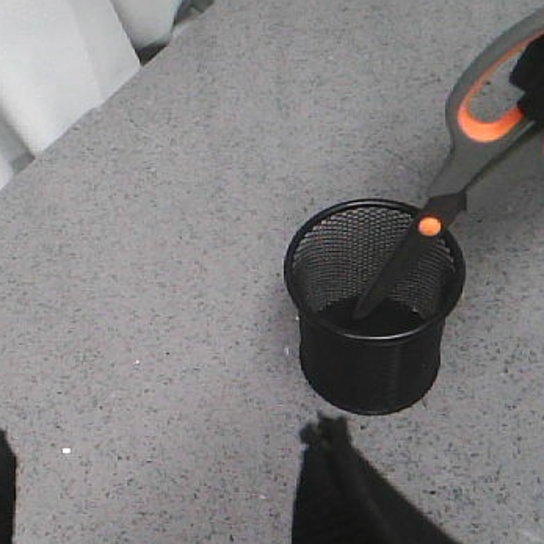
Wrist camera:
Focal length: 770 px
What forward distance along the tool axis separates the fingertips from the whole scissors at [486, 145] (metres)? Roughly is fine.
0.22 m

